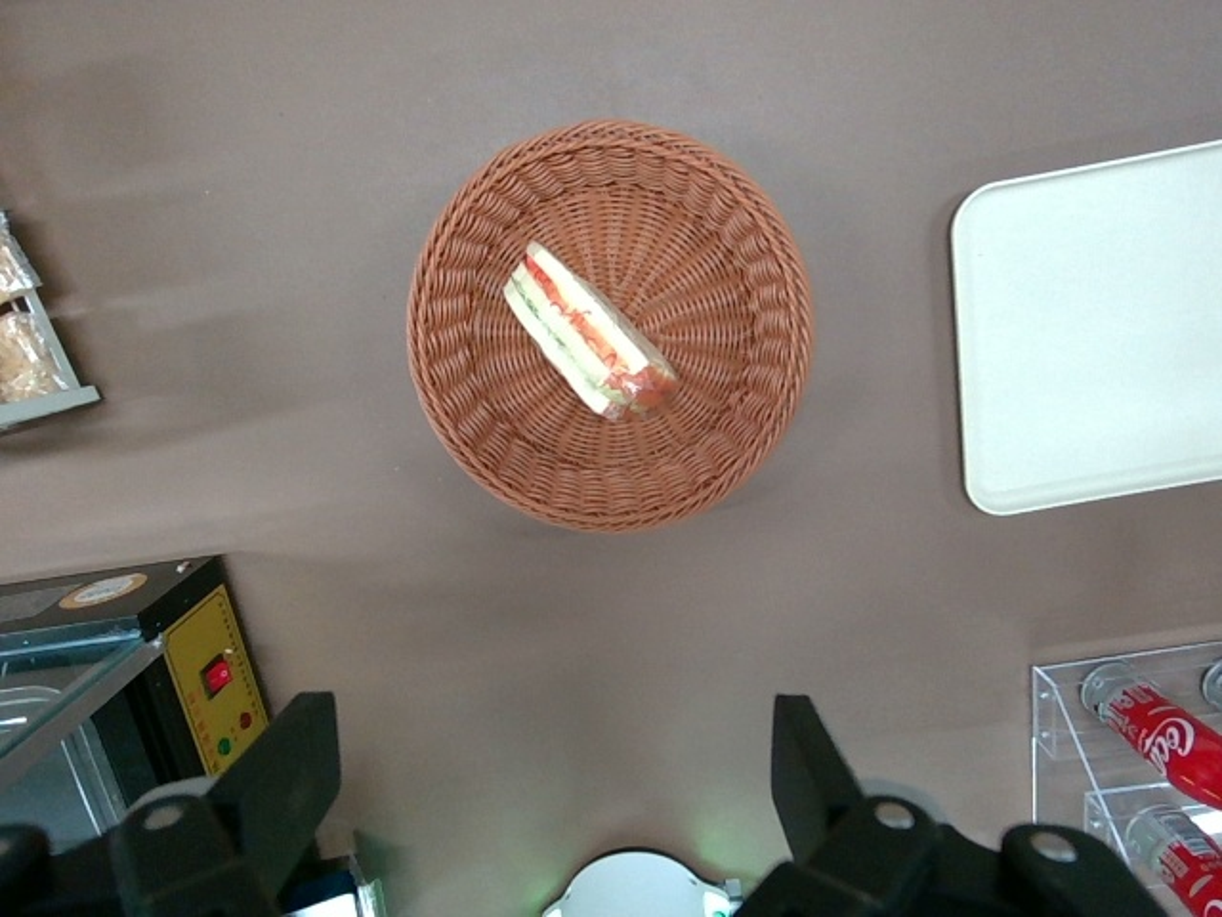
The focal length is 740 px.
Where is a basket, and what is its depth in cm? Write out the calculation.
Position in the image: (716, 298)
Endpoints: (466, 184), (753, 470)
Size in the image = √((753 - 466)² + (470 - 184)²) = 405 px
Actual size ≈ 28.8 cm
Depth = focal length · actual size / size in the image = 740 · 28.8 / 405 = 52.6 cm
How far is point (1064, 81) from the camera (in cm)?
53.6
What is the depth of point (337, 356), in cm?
59.4
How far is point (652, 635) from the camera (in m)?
0.660
